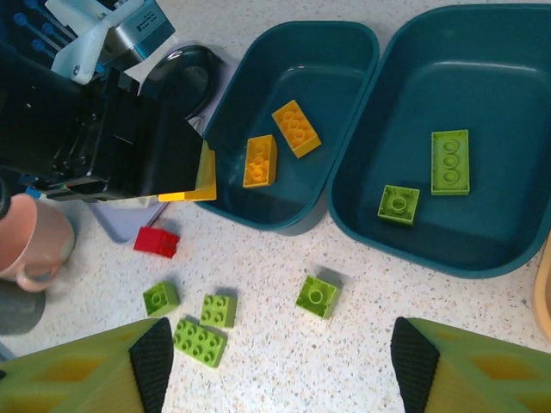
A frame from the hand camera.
If you index the photo as a matrix with rows counted from the top, does the lime green brick located at column 219, row 307 sit in a later row than the red lego located at column 159, row 241?
a: yes
b: no
Answer: a: yes
A scanner reads this picture one horizontal line at a time, beginning with the bottom line. Which of the lime green brick located at column 219, row 307 or the red lego located at column 159, row 241 does it reach first?
a: the red lego
b: the lime green brick
Answer: b: the lime green brick
